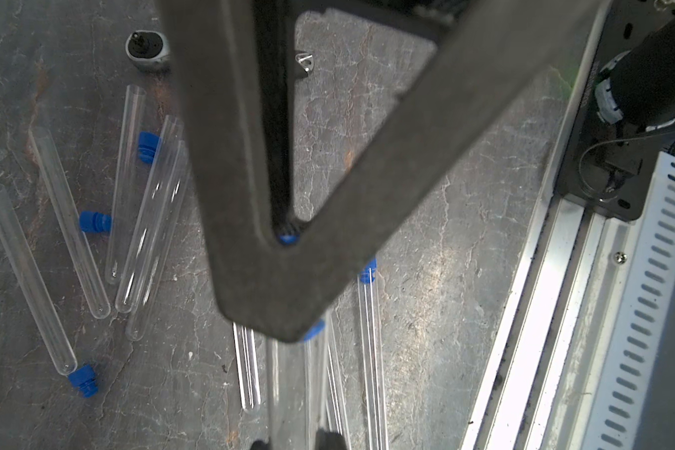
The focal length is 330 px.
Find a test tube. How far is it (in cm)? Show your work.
Pixel: (47, 156)
Opposite edges: (35, 127), (103, 317)
Size in pixels = √((103 - 35)² + (317 - 127)²) = 202 px
True size ≈ 15.4 cm
Distance = focal length × true size / size in pixels = 330 × 15.4 / 202 = 25.2 cm
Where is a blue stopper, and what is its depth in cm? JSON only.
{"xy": [84, 376], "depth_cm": 24.2}
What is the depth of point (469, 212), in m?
0.280
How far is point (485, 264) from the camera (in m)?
0.275
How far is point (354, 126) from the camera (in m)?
0.284
